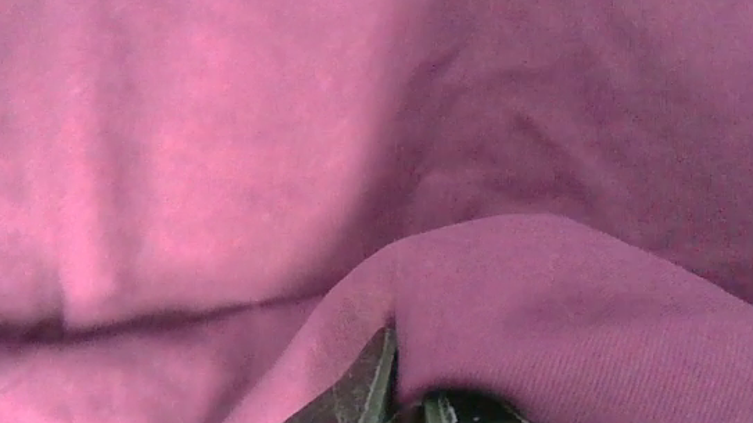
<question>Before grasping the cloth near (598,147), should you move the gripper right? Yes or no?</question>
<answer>yes</answer>
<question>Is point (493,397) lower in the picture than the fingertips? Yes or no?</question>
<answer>yes</answer>
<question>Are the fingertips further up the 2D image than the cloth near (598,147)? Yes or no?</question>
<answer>no</answer>
